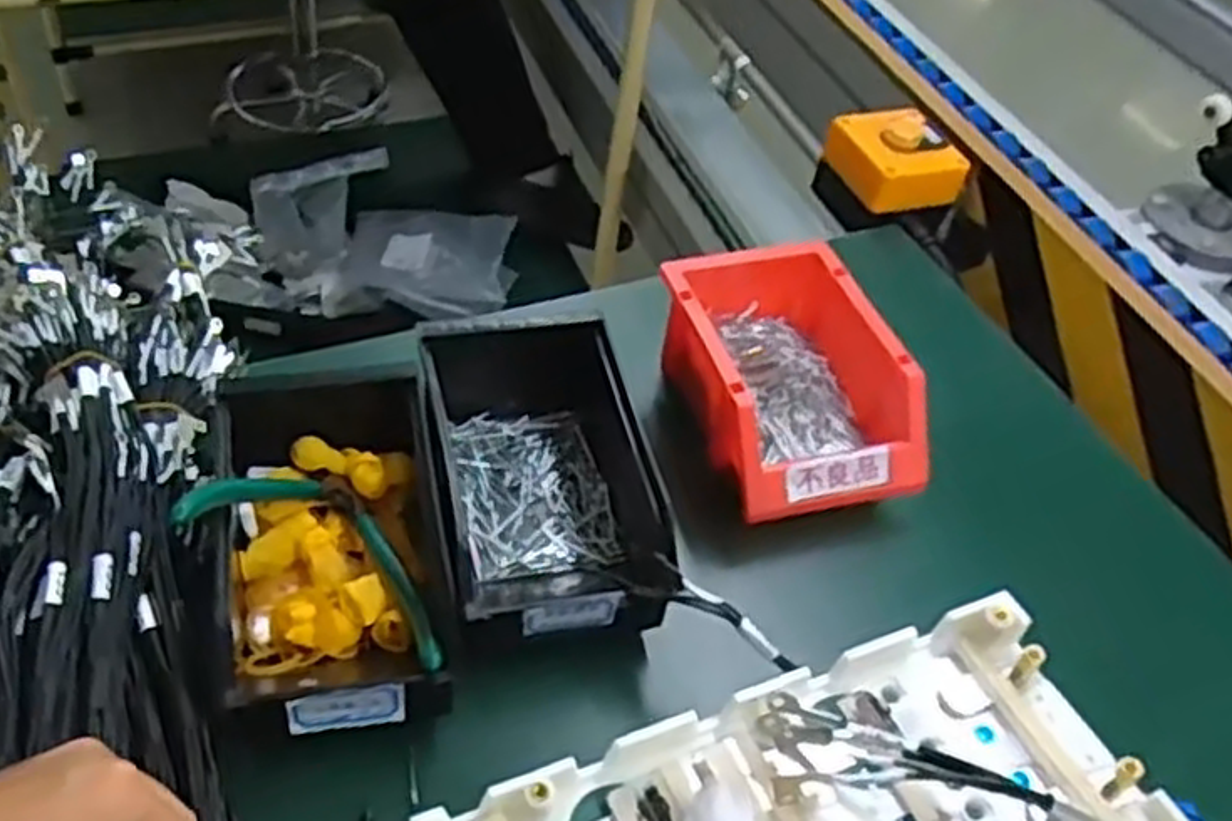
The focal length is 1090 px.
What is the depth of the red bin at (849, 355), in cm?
62.6
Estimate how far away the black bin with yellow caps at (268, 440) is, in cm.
53.2
